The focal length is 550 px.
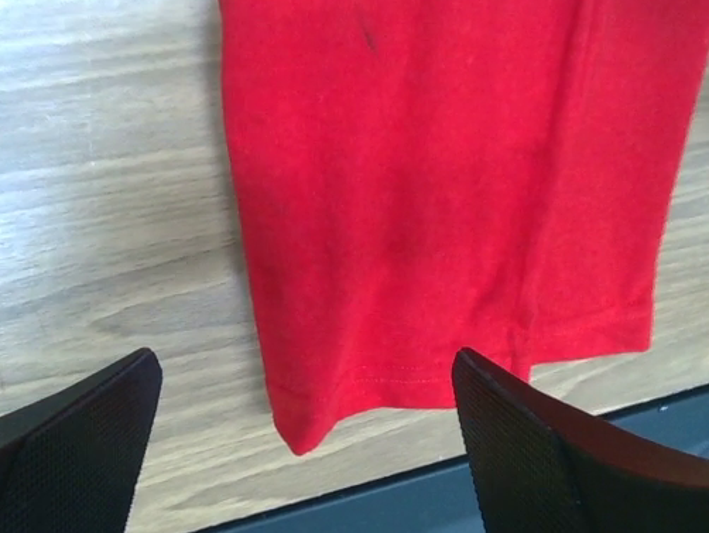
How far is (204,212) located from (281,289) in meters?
0.038

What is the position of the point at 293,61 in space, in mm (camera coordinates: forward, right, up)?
(176, -20, 64)

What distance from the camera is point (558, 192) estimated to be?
0.742 ft

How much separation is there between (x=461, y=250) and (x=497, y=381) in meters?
0.110

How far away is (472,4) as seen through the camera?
0.624 ft

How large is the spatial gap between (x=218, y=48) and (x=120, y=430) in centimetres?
11.5

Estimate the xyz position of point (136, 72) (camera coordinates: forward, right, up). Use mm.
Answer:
(164, -65, 58)

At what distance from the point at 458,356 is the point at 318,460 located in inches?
4.91

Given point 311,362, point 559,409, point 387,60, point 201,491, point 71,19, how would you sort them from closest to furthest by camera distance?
point 559,409, point 71,19, point 387,60, point 311,362, point 201,491

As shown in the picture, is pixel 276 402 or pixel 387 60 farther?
pixel 276 402

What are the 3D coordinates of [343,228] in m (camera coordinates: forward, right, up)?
(0.200, -0.004, 0.014)

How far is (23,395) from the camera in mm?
189

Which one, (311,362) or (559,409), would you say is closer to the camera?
(559,409)

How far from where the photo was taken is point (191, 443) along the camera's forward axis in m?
0.221

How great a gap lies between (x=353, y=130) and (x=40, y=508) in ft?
0.478

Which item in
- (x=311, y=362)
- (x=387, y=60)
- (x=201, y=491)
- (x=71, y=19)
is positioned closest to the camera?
(x=71, y=19)

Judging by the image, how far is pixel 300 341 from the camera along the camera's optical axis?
0.673ft

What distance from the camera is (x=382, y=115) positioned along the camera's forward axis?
194mm

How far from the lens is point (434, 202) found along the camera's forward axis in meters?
0.212

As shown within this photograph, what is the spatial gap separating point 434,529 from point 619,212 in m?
0.185

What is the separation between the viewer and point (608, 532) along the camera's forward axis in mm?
68

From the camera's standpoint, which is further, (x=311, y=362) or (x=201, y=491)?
(x=201, y=491)

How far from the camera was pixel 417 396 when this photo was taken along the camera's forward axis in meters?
0.232
